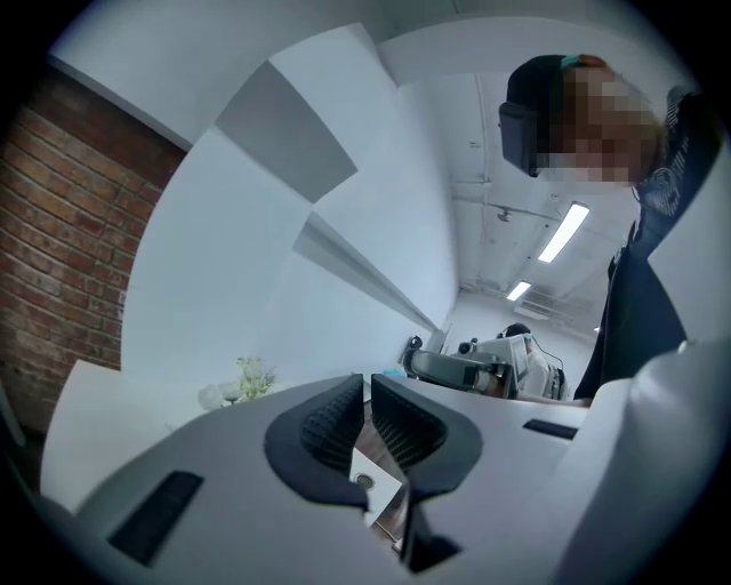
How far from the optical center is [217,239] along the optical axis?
0.393m

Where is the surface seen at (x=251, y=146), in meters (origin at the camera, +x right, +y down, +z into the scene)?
(-0.314, -0.407, 0.345)

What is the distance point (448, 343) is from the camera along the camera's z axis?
3.993 meters

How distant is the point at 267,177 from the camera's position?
0.439 m

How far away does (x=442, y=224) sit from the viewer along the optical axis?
1.911 meters

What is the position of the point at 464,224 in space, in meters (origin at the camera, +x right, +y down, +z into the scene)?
(1.590, -1.085, 2.440)

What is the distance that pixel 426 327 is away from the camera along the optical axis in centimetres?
287.7

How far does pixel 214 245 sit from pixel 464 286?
509.0cm

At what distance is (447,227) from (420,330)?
1.595 meters

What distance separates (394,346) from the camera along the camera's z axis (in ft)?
6.520

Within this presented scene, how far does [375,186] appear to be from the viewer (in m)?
0.870

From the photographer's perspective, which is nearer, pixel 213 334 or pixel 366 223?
pixel 213 334

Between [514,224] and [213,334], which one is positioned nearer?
[213,334]

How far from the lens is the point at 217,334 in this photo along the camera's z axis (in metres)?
0.449

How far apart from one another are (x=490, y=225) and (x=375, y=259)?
240.0 centimetres

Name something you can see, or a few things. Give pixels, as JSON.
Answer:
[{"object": "brick wall", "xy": [57, 274]}]

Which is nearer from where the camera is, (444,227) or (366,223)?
(366,223)

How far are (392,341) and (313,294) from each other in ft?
4.079
